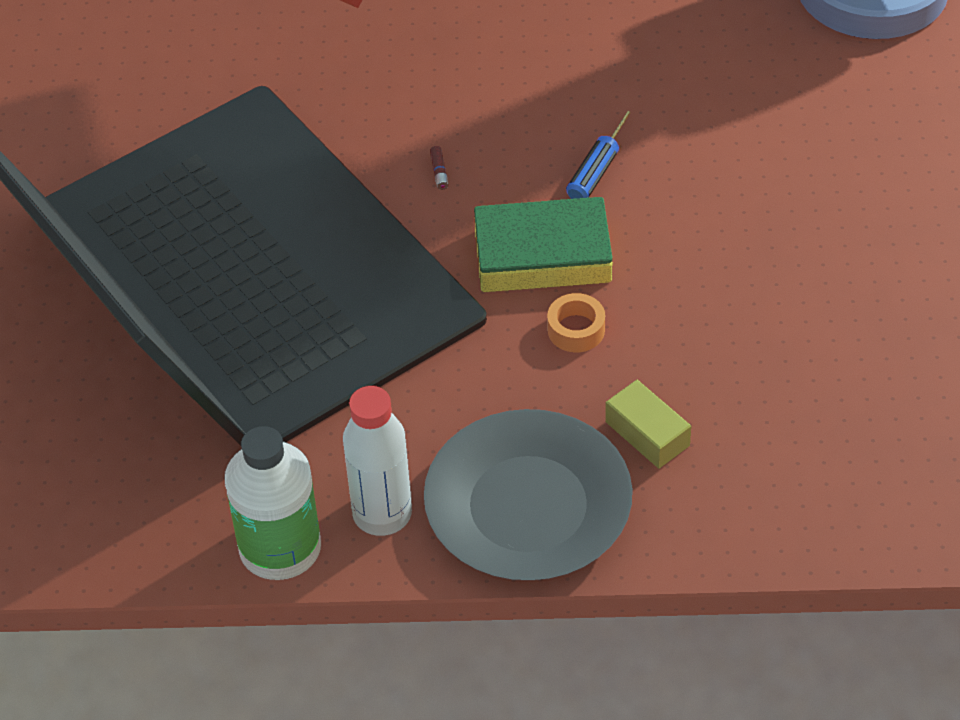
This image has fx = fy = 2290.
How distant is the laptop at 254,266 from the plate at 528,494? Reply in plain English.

About 0.3 meters, straight-line.

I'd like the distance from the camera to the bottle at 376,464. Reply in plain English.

It's 1.7 meters away.

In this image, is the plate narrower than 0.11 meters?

no

